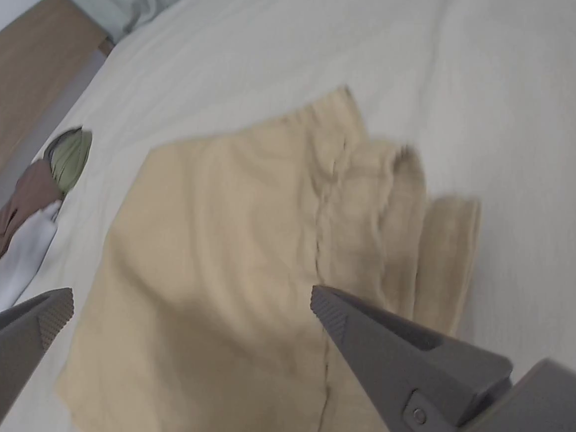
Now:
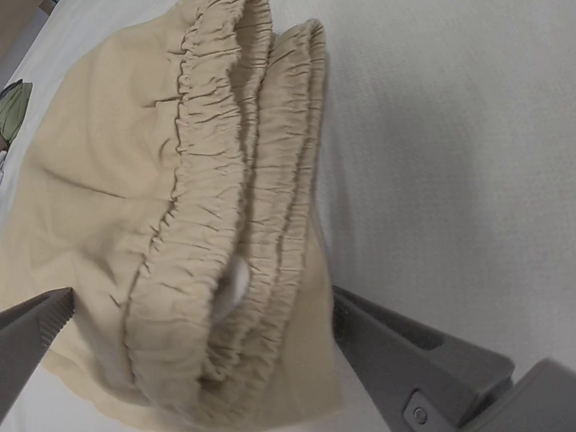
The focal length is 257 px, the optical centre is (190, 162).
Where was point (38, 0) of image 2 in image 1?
[98, 41]
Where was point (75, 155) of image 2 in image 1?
[180, 277]
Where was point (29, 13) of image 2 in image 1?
[87, 52]
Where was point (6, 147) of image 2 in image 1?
[61, 198]
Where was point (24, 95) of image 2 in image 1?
[83, 145]
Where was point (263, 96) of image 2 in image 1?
[431, 293]
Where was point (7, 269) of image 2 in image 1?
[92, 385]
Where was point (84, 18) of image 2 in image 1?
[152, 75]
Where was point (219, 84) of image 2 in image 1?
moved
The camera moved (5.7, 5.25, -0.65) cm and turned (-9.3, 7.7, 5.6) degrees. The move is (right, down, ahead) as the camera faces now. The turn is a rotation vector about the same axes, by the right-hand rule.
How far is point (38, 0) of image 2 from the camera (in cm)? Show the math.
Match in image 1: (98, 41)
Lens distortion: too large to triangulate
Estimated depth ≈ 107.4 cm
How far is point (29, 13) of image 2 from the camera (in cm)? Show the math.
Match in image 1: (87, 52)
Lens distortion: too large to triangulate
Estimated depth ≈ 103.6 cm
